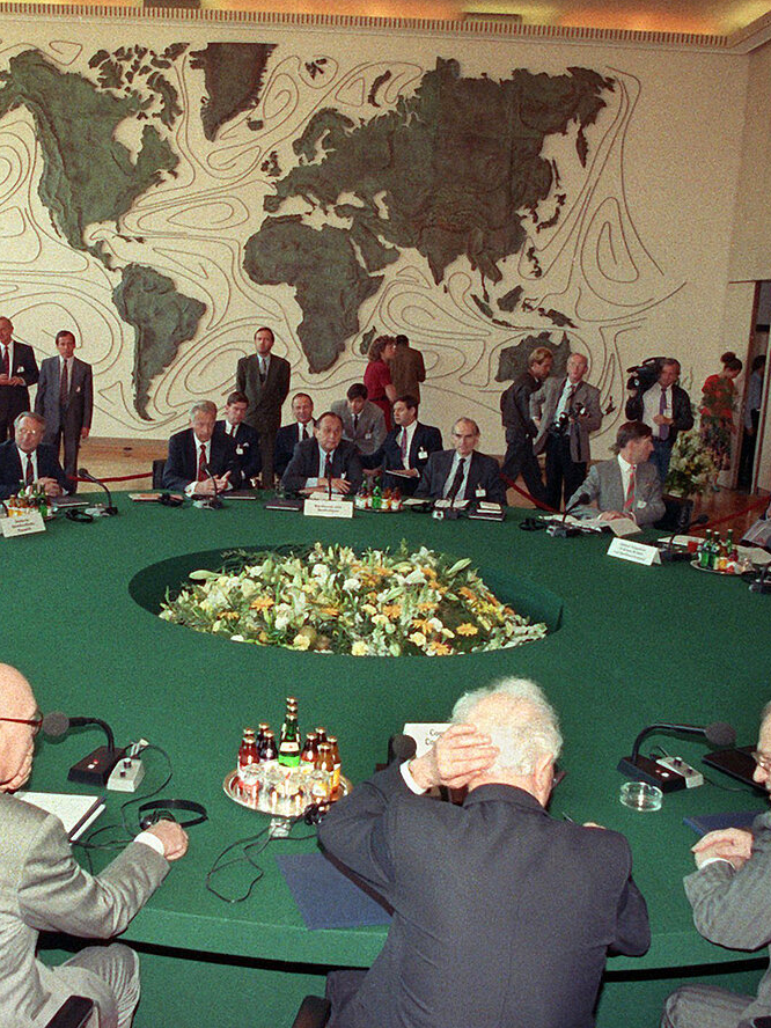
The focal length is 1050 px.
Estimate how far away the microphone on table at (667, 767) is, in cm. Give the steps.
Endpoints: (618, 767), (734, 742)
Physical size ≈ 34.6 cm
Size in the image = √((734 − 618)² + (767 − 742)²) = 119 px
Distance = focal length × physical size / size in the image = 1050 × 34.6 / 119 = 305.3 cm
